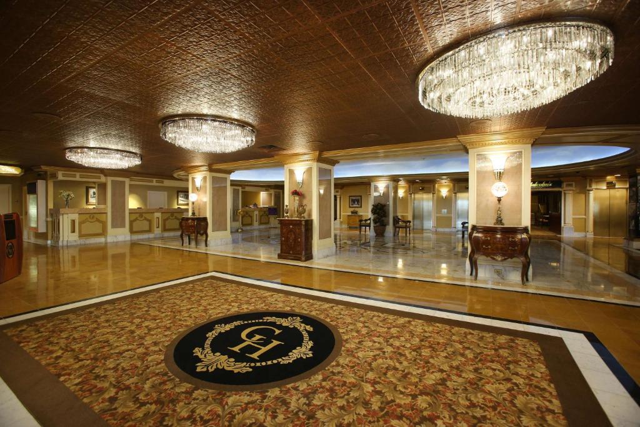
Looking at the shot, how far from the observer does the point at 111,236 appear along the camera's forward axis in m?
11.2

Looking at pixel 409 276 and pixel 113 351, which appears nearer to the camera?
pixel 113 351

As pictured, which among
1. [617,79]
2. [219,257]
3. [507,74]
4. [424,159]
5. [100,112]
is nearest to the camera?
[507,74]

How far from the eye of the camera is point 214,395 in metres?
2.00

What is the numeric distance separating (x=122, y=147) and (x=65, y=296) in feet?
12.5

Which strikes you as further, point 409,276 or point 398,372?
point 409,276

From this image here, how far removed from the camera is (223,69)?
2934 mm

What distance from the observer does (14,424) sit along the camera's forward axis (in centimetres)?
171

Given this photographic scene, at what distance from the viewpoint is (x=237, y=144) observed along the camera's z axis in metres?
4.89

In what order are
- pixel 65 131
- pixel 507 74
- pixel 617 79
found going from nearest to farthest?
pixel 507 74, pixel 617 79, pixel 65 131

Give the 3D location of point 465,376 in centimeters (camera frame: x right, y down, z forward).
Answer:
(112, 125, 221)

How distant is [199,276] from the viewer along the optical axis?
18.0 ft

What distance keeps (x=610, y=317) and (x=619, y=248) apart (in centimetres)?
844

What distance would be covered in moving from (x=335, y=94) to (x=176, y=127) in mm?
2543

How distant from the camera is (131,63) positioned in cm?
281

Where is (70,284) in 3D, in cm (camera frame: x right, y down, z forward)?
(-428, 122, 491)

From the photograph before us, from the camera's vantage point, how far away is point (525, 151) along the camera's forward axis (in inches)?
204

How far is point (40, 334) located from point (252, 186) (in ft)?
48.5

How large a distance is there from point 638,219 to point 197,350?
12.9 metres

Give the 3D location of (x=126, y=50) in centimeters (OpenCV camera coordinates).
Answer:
(-174, -146, 257)

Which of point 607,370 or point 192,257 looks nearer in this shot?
point 607,370

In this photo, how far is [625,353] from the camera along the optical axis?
2.57 metres

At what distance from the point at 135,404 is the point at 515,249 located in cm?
539
